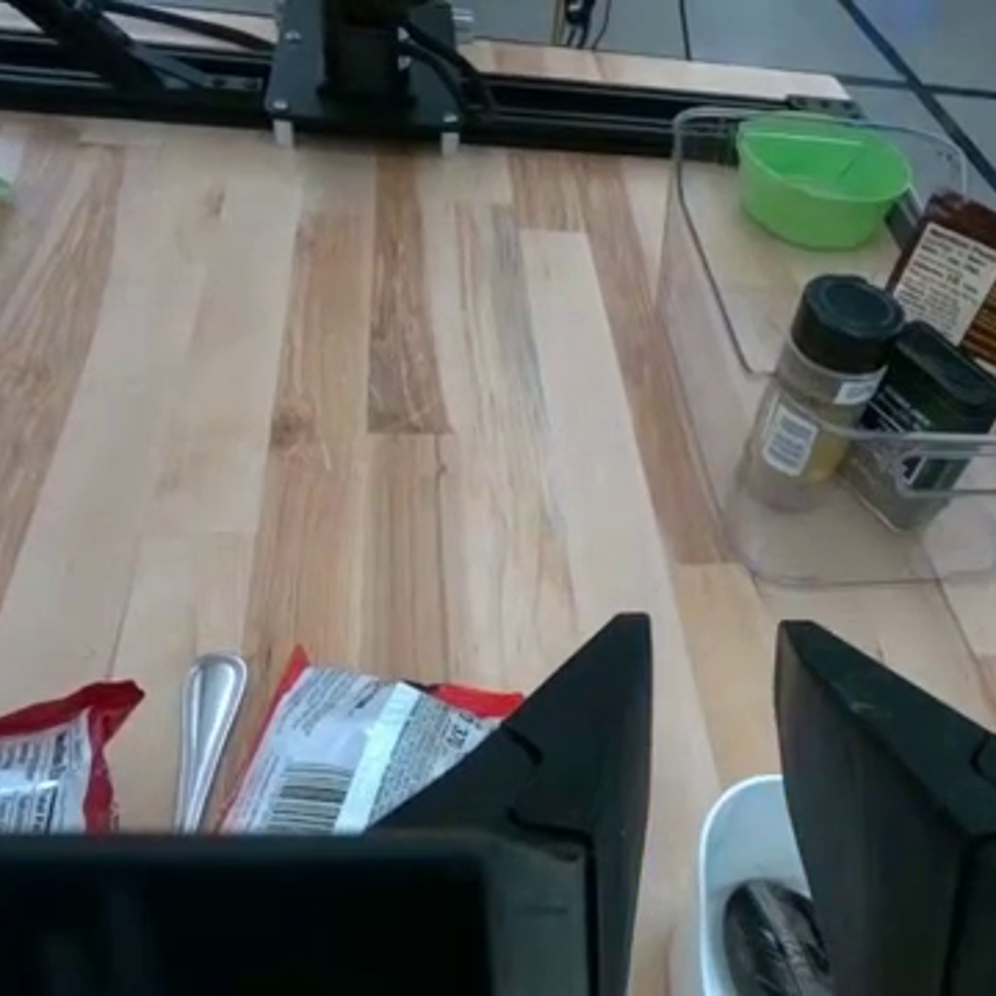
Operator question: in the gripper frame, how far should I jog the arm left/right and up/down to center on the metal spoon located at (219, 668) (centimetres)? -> The in-plane displacement from the gripper axis to the metal spoon located at (219, 668) amounts to 16.6 cm to the left and 12.0 cm down.
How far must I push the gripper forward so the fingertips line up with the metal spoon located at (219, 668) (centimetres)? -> 19.5 cm or so.
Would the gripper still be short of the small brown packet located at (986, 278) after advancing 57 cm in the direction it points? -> No
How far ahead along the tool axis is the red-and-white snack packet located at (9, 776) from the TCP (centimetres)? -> 10.6 cm in the pointing direction.
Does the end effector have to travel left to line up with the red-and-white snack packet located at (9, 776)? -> Yes
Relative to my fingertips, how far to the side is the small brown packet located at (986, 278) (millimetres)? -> Roughly 158 mm to the right for the small brown packet located at (986, 278).
